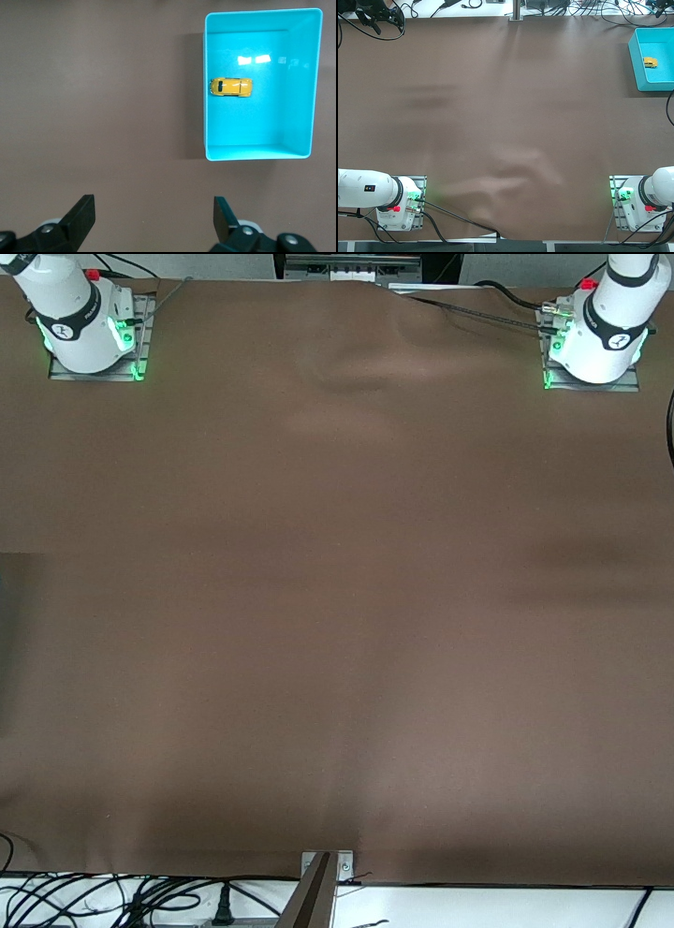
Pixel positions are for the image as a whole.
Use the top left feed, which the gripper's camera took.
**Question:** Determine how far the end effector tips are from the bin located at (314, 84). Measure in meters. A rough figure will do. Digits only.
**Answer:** 0.42

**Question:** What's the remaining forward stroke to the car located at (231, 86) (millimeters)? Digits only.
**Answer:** 359

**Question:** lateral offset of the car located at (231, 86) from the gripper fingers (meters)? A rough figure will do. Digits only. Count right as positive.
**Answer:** +0.17

